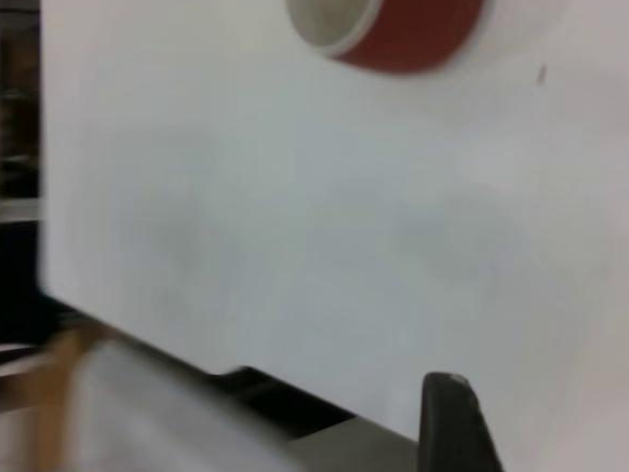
Query: Between point (357,298) and point (579,250), which is nearer the lens? Use a full sentence.
Result: Looking at point (579,250) and point (357,298), the camera sits closer to point (579,250).
Query: Tell me which of point (173,329) and point (623,221) sits nearer to the lens. Use a full sentence.
Result: Between point (173,329) and point (623,221), the one closer to the camera is point (623,221).
Query: Tell me how far into the scene point (204,326) sits, measured from the camera. Measure in inches. Use a full sentence.
Result: Point (204,326) has a depth from the camera of 24.8 inches.
Query: How far apart are point (347,169) and point (173,329) in real space, point to point (inches)? Use a full sentence.
Result: The actual distance between point (347,169) and point (173,329) is close to 11.9 inches.
Query: Estimate the distance from the camera to point (347,169). Measure in inches. Use a full sentence.
Result: From where the picture was taken, point (347,169) is about 18.4 inches away.
Query: How much is the distance from point (357,298) to point (357,109) (inches)? Use a full sentence.
Result: The distance of point (357,298) from point (357,109) is about 5.3 inches.
Query: Tell me how far into the scene point (357,109) sits, measured from the camera. Measure in inches. Use a full sentence.
Result: From the look of it, point (357,109) is 17.7 inches from the camera.
